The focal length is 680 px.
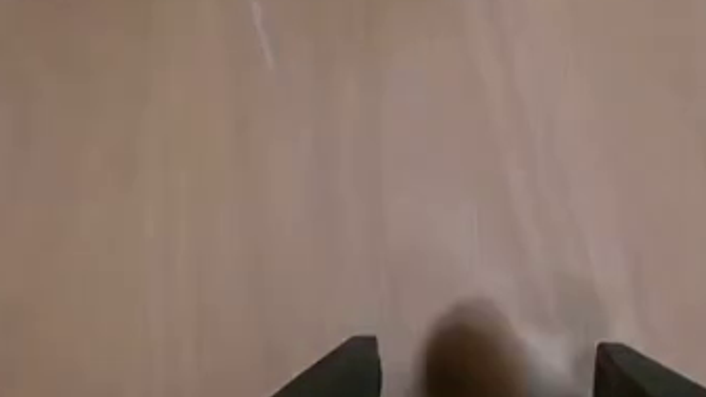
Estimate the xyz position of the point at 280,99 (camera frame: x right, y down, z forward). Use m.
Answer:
(-0.015, -0.021, 0.148)

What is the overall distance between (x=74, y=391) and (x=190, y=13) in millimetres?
85

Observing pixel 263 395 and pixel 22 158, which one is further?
pixel 22 158

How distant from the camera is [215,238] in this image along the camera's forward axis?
5.30 inches

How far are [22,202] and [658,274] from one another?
0.411 ft

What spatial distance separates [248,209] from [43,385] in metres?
0.048

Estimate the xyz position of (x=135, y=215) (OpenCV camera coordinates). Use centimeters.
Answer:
(-4.2, 0.4, 13.8)

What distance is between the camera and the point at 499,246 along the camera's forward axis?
0.131 metres

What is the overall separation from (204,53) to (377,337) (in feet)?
0.251

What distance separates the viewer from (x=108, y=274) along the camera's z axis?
0.434 feet

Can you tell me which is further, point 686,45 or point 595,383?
point 686,45

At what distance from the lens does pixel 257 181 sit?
5.50 inches

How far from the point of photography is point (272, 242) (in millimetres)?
134

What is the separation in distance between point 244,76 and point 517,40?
0.061 m

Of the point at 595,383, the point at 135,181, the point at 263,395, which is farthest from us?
the point at 135,181

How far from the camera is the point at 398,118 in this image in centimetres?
14.5

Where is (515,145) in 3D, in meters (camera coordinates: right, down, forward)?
(0.034, -0.011, 0.141)

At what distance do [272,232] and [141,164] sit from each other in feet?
0.100

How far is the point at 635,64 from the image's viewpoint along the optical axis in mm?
149

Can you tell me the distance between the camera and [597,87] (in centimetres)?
14.7

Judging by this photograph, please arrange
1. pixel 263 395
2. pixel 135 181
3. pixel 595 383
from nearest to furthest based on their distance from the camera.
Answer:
pixel 595 383, pixel 263 395, pixel 135 181

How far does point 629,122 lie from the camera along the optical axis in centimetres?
14.2

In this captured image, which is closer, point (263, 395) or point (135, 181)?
point (263, 395)
